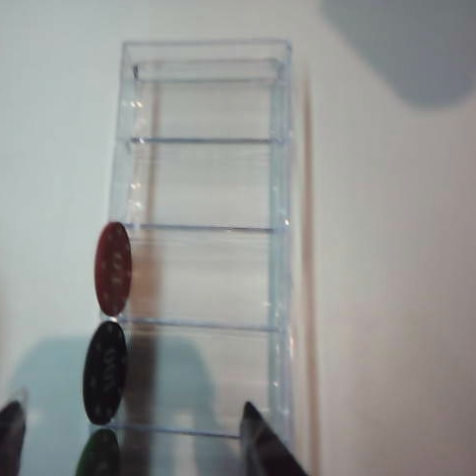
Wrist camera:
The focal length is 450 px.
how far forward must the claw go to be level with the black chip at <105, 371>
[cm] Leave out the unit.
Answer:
6.0
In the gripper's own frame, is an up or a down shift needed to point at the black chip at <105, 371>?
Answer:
down
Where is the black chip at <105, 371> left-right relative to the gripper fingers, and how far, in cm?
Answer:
1.7 to the left
